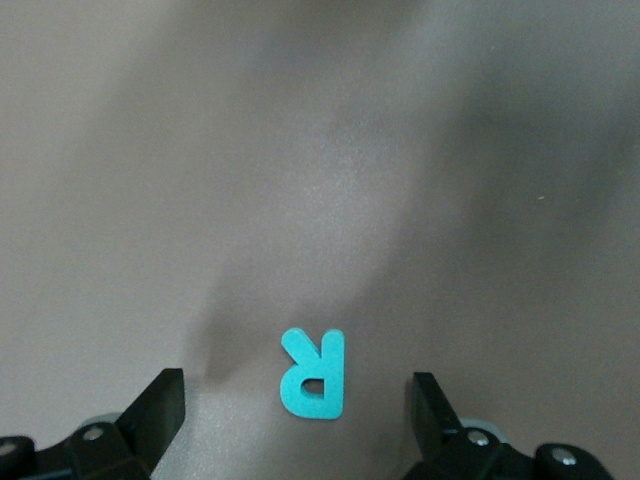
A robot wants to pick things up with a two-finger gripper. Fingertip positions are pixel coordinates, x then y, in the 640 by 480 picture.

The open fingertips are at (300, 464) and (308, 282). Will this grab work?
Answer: Yes

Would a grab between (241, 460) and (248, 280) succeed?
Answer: No

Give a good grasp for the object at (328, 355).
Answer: [[258, 395], [371, 344]]

